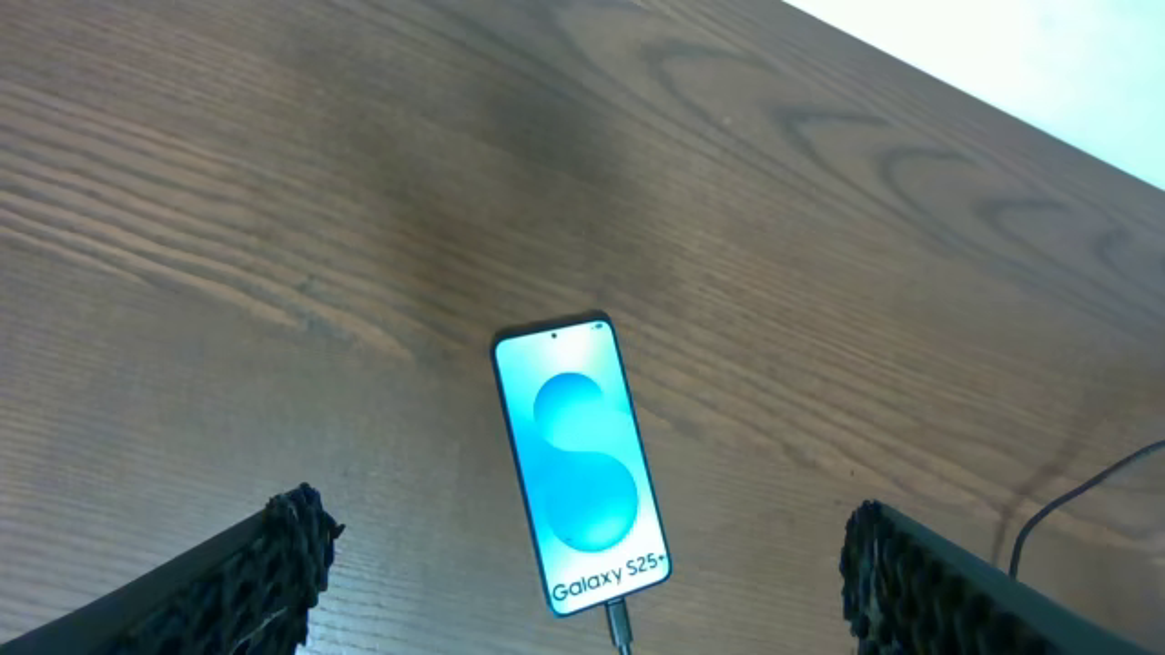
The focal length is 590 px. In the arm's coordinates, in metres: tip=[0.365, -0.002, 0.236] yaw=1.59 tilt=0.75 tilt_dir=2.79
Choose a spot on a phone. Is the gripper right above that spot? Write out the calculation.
Phone: at (579, 457)
Spot straight below the gripper: (442, 486)
Gap right in the image ≈ 0.074 m
Gap up in the image ≈ 0.016 m
Image right, in the arm's axes = (cos(yaw), sin(yaw)) = (cos(1.59), sin(1.59)) = (-0.019, 1.000)
Image up, in the arm's axes = (-sin(yaw), cos(yaw)) = (-1.000, -0.019)
Move = gap right · image right + gap up · image up = 0.074 · (-0.019, 1.000) + 0.016 · (-1.000, -0.019) = (-0.017, 0.074) m
Target = tip + move = (0.365, -0.002) + (-0.017, 0.074) = (0.348, 0.072) m
Length of the move = √((-0.017)² + 0.074²) = 0.076 m
Lined up (within 0.02 m)? 0.076 ≥ 0.02, so no
